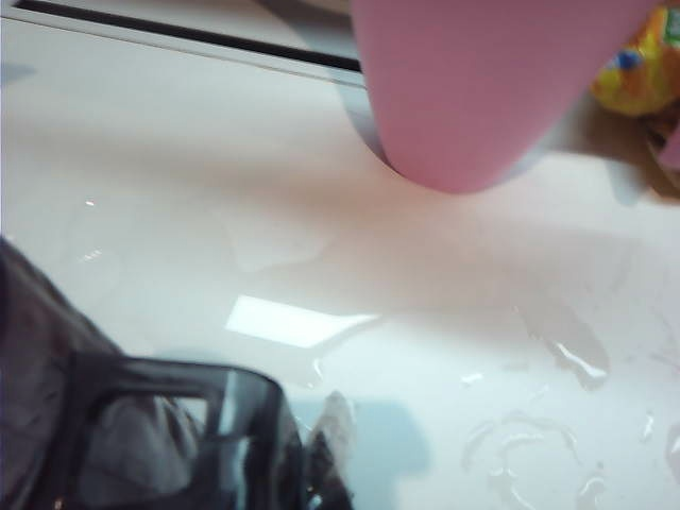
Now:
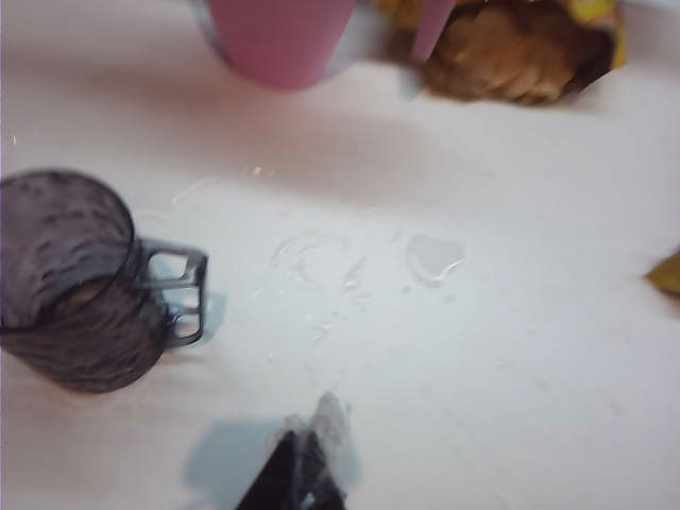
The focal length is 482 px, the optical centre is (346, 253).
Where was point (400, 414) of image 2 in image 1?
out of view
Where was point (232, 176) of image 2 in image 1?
[394, 320]
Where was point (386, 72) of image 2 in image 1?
[590, 167]
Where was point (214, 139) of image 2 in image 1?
[368, 263]
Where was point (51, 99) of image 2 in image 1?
[176, 207]
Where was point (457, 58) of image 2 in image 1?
out of view
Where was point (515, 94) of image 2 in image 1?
out of view
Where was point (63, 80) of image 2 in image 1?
[190, 181]
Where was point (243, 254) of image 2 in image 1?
[416, 449]
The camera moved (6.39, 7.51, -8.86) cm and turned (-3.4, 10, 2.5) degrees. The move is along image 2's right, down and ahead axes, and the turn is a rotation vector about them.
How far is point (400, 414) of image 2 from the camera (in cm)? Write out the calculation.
Same point in image 1: out of view, so can't triangulate
Estimated depth: about 28.0 cm
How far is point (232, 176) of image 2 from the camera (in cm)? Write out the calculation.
Same point in image 1: (394, 320)
Lens distortion: small
With the camera's turn undone = (394, 320) rotated by (3.4, -10, -2.5) degrees = (312, 291)
Shift in y = 291 - 176 = 115 px
Pixels from centre = 291 - 253 = 38 px
Depth = (focal length * move down - pixels from centre * move ahead) / shift = (482 * 7.51 - 38 * (-8.86)) / 115 = (3619.82 - (-336.68)) / 115 = 3956.5 / 115 = 34.4 cm
